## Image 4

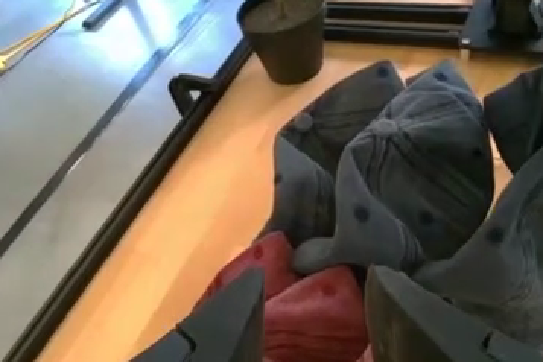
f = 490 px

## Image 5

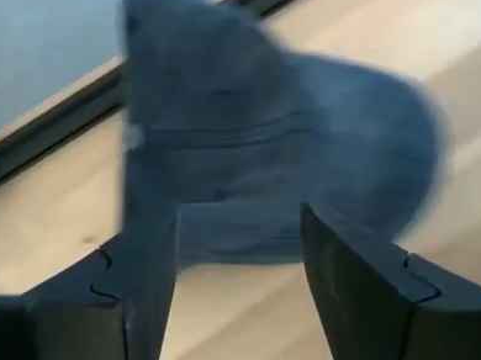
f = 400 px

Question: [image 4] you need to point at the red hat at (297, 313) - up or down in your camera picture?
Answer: The answer is down.

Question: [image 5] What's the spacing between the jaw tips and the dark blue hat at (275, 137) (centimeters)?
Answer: I estimate 11.4 centimeters.

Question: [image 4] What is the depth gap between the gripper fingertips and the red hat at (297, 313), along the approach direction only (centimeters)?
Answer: About 14.4 centimeters along the axis.

